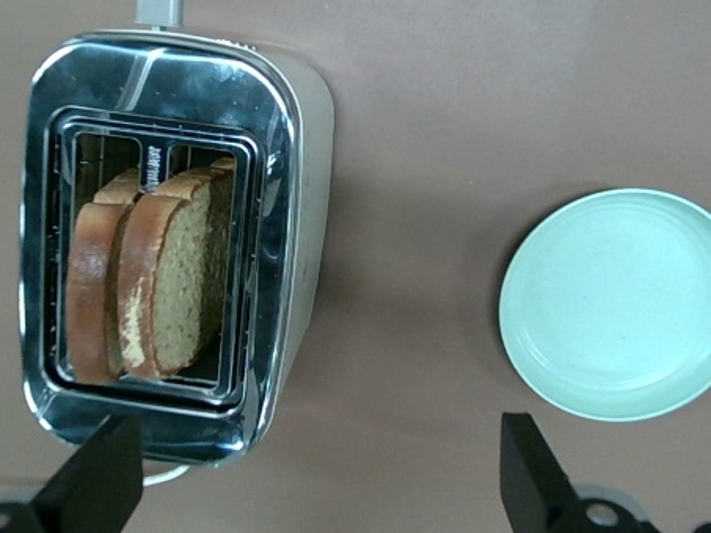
Q1. In the camera's view, would moving the gripper a little to the left bring it sideways nearer to the toaster?
A. yes B. no
A1. A.

Q2. The toaster sits toward which compass direction, east or west, if this photo was taken with the camera level and looking south?
A. east B. west
A2. A.

